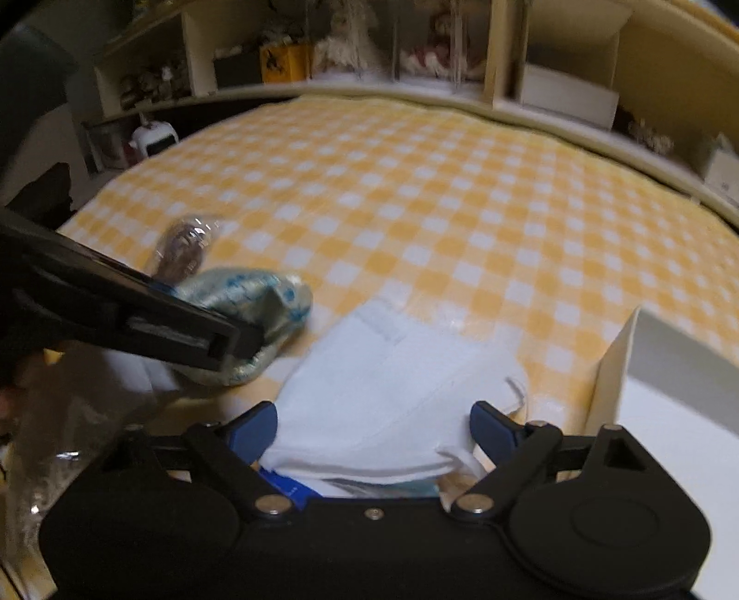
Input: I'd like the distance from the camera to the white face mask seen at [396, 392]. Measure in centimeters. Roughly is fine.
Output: 16
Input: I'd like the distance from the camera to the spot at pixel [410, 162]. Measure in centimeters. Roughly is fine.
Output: 33
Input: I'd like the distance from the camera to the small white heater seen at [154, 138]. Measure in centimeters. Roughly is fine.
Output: 57
